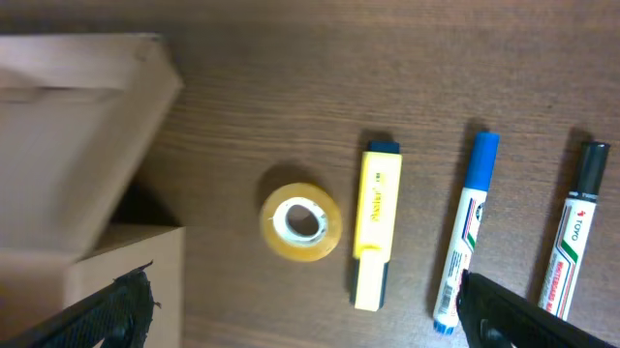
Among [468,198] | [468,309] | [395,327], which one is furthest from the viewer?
[395,327]

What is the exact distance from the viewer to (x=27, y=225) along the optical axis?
16.7 centimetres

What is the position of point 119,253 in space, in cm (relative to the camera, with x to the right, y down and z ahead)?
(-10.8, 4.7, 18.0)

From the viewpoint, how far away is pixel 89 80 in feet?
0.79

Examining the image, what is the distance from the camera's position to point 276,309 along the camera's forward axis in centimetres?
24.2

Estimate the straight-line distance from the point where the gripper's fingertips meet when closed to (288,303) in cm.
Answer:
16.0

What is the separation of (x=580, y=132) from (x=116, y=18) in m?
0.36

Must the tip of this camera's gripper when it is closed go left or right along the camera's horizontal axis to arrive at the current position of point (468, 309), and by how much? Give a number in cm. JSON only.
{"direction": "right", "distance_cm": 4.7}

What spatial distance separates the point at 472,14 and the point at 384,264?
185 mm

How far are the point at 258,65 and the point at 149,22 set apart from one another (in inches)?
3.87

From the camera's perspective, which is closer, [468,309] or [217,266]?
[468,309]

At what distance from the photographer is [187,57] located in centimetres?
24.7

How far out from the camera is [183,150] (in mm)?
249

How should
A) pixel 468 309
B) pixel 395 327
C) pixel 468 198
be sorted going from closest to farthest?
pixel 468 309, pixel 468 198, pixel 395 327

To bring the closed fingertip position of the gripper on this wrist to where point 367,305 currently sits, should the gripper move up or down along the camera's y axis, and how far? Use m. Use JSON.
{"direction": "down", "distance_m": 0.058}

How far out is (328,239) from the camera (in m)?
0.22

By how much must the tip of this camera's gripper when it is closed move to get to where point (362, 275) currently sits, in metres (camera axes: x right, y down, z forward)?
(0.039, 0.036, 0.123)

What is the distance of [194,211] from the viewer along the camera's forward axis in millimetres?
249

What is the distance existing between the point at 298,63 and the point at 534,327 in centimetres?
21.3

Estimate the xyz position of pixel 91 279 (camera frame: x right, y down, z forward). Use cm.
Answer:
(-11.1, 5.5, 16.0)

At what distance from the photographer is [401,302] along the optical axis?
0.751ft

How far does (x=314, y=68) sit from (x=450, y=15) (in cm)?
10.3

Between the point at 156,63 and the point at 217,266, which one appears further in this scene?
the point at 217,266

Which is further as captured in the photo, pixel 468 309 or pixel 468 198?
pixel 468 198

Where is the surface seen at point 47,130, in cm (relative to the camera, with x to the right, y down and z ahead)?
(-17.9, -2.9, 21.5)

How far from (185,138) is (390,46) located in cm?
17.1

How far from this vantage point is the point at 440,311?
0.21m
